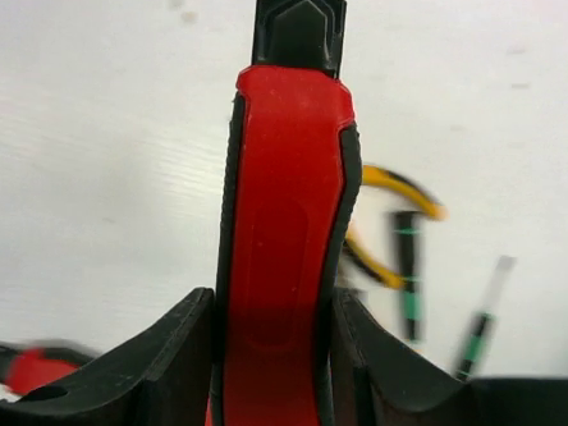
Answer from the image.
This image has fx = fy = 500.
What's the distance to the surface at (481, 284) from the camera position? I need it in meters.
0.393 m
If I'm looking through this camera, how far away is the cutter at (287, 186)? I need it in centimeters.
12.1 cm
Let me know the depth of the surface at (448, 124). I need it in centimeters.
38.0 cm
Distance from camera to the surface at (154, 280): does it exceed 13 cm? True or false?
true
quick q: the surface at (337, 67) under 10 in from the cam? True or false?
true
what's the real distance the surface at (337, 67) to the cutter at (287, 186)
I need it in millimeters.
32 mm
